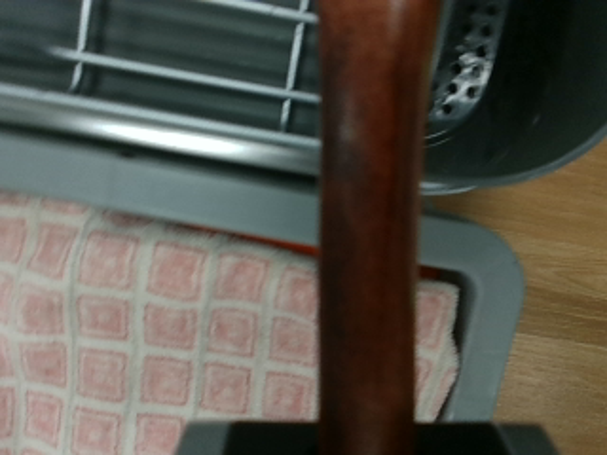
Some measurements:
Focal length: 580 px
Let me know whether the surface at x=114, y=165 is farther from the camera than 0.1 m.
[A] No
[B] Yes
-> [B]
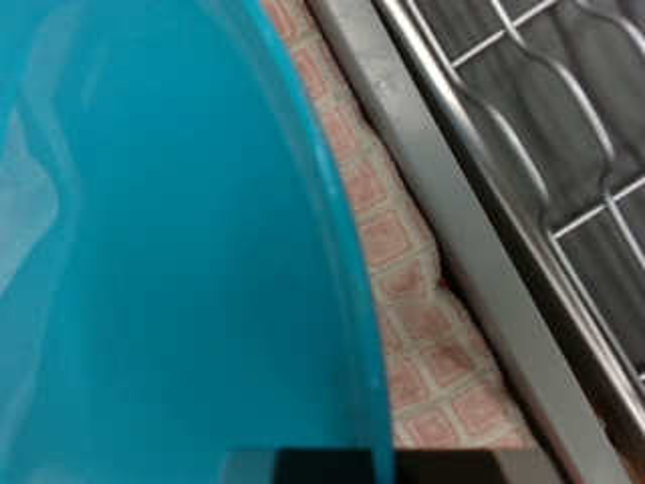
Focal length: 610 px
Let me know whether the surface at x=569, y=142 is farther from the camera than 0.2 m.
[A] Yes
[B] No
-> [A]
